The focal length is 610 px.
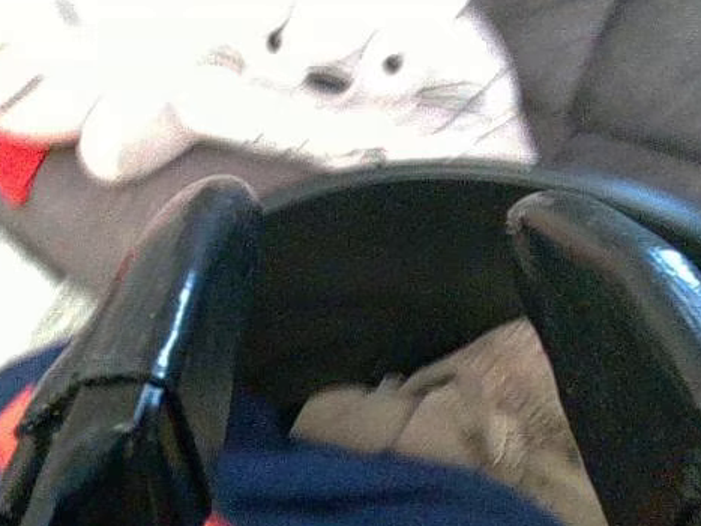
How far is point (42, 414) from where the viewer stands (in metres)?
0.061

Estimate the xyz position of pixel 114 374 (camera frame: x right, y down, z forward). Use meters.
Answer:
(-0.024, 0.011, 0.060)

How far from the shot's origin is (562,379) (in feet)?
0.289

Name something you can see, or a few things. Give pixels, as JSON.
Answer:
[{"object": "brownish cloth", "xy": [458, 403]}]

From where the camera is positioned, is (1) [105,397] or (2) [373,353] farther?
(2) [373,353]

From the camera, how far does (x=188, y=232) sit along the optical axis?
7.7cm

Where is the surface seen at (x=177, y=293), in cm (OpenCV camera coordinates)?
(-1.9, 0.3, 6.7)

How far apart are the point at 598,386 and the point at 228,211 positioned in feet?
0.177

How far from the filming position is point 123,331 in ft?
0.209

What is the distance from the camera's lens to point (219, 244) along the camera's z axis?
7.8cm

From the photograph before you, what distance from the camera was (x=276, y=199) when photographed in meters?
0.246

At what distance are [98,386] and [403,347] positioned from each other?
275 mm

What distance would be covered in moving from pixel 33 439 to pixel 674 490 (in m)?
0.066

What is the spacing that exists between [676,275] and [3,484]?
0.244ft

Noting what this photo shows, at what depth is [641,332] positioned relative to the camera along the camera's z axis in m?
0.067

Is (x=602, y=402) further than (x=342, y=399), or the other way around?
(x=342, y=399)

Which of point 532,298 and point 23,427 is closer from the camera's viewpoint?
point 23,427

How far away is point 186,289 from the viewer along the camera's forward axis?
68 millimetres
